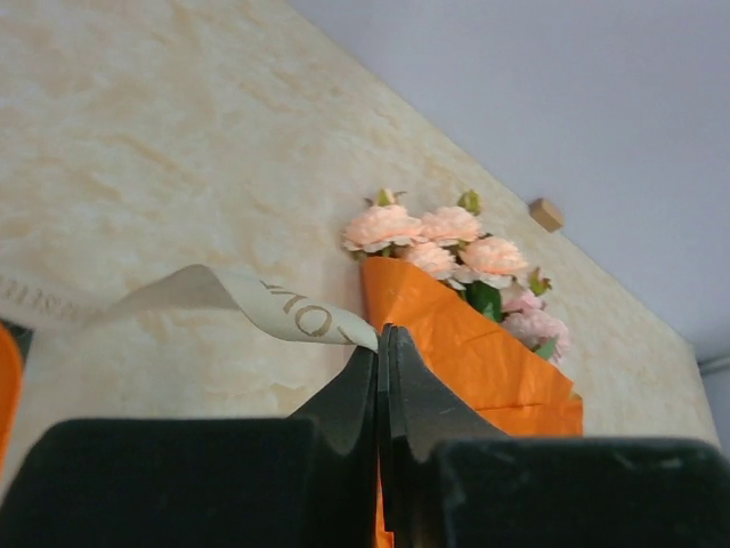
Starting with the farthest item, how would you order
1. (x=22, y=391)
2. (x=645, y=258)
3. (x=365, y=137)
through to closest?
1. (x=645, y=258)
2. (x=365, y=137)
3. (x=22, y=391)

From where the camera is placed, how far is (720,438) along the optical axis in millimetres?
870

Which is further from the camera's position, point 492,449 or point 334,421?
point 334,421

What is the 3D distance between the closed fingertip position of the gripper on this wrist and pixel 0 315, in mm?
250

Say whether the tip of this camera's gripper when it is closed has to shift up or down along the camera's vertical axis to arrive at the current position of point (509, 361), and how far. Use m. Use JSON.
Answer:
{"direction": "down", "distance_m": 0.061}

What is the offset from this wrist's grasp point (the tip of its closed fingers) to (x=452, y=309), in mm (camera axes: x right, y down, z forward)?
(67, 11, 262)

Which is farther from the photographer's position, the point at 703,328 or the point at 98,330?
the point at 703,328

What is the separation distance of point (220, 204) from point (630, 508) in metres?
0.408

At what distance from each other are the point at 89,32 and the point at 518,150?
1.734 feet

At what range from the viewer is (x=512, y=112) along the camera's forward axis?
65.2cm

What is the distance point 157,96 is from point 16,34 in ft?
0.324

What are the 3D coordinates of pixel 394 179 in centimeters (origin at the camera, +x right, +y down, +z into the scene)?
(3.4, -10.8, 56.9)

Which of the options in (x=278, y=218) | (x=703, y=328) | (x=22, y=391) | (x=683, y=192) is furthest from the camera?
(x=703, y=328)

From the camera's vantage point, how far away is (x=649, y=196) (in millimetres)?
707

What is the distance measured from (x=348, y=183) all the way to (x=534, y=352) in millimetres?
253

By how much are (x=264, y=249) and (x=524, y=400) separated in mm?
273

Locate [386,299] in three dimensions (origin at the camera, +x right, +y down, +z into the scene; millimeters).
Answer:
(17, 20, 391)

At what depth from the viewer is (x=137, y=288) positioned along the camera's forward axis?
0.336 metres

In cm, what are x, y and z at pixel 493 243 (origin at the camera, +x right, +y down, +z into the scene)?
(12.4, -2.9, 47.1)

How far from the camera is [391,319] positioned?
382mm

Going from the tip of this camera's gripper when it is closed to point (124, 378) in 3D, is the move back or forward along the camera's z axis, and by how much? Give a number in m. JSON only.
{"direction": "forward", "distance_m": 0.158}

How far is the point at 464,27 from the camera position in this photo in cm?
58.3

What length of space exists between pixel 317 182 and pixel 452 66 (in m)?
0.269

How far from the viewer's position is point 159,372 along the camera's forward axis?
1.051 ft

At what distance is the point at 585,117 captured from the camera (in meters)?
0.637

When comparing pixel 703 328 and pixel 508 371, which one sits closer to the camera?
pixel 508 371

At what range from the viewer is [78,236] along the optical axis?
1.077 feet
